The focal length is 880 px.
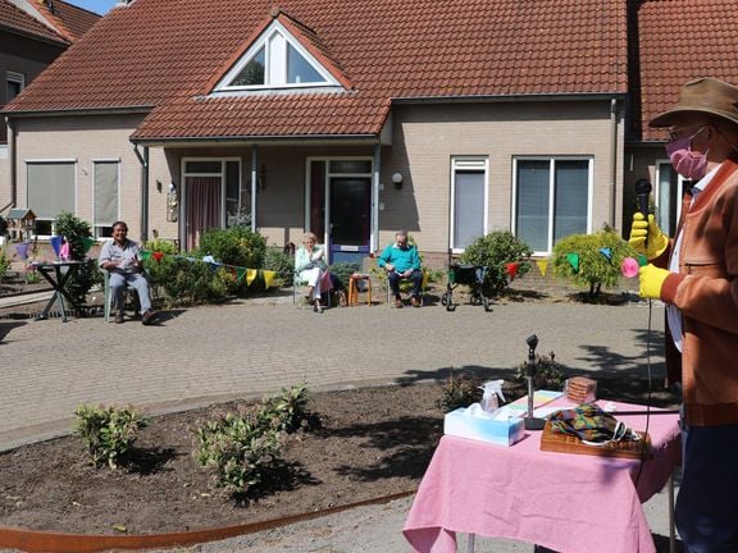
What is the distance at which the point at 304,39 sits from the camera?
18881 mm

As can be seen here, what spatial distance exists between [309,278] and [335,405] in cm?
677

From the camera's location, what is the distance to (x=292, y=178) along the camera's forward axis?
761 inches

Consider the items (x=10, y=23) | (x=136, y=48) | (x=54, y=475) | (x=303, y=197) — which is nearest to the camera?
(x=54, y=475)

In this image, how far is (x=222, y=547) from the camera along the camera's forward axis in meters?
4.95

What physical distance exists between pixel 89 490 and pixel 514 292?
11721mm

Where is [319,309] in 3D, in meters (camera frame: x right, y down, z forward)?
(-0.79, 0.52, 14.17)

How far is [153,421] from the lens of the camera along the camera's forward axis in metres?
7.17

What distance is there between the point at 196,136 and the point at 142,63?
510cm

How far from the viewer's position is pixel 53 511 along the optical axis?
5.34 meters

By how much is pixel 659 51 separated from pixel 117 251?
1309cm

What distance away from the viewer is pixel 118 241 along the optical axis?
1291 cm

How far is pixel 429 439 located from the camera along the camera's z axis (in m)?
6.71

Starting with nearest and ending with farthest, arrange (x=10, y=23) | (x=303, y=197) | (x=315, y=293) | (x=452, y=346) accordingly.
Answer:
(x=452, y=346)
(x=315, y=293)
(x=303, y=197)
(x=10, y=23)

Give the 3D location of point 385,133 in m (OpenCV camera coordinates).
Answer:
(0.33, -2.94, 18.17)

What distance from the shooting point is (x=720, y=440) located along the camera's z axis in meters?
3.28

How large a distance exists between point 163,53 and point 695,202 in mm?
20951

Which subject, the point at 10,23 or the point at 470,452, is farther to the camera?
the point at 10,23

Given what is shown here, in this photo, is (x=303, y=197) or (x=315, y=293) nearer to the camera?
(x=315, y=293)

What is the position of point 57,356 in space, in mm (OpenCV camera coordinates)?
(-3660, 939, 10282)

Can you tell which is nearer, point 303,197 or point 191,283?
point 191,283

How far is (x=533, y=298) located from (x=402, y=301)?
104 inches

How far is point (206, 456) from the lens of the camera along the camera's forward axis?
5.71 metres
